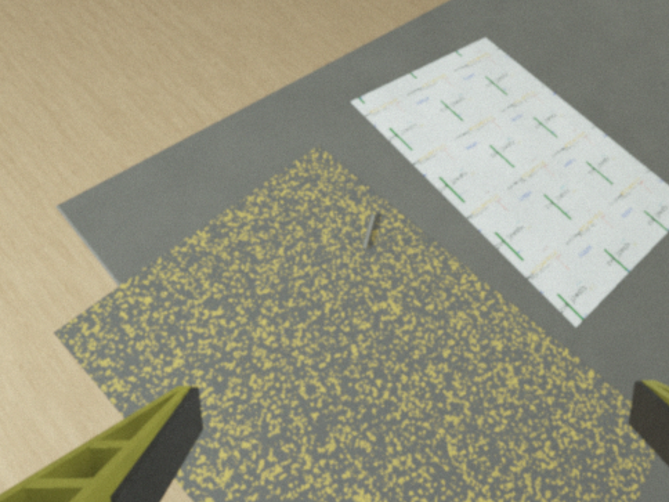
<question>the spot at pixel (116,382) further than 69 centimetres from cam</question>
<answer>No.</answer>
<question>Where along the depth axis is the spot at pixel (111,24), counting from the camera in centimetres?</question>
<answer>169.2</answer>
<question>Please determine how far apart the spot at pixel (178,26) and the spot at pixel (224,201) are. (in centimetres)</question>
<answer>168.1</answer>
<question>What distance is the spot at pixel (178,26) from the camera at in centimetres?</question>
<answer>171.4</answer>
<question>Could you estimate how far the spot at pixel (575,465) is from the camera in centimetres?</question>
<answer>27.9</answer>
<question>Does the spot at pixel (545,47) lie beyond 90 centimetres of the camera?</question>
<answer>No.</answer>
